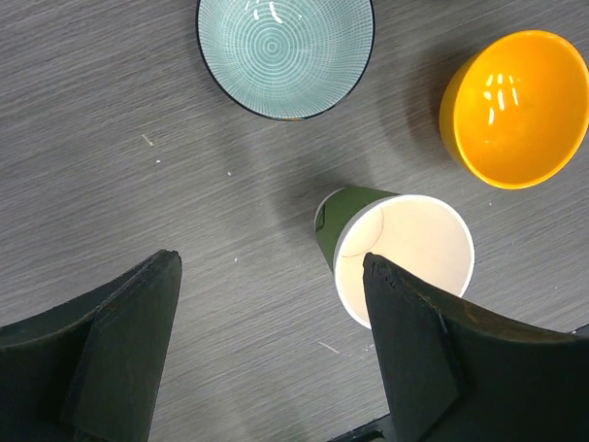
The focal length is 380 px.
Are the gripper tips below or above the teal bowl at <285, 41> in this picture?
below
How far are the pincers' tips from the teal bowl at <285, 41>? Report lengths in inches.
8
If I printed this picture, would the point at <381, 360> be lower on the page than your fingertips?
yes
